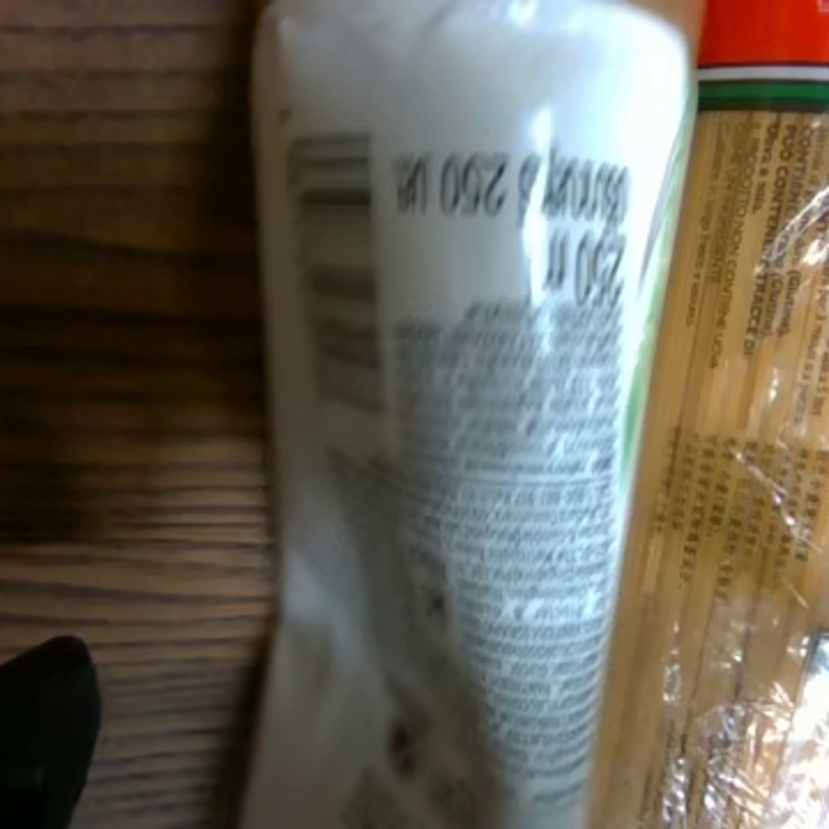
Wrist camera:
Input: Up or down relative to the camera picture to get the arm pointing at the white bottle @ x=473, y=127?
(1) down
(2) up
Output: (2)
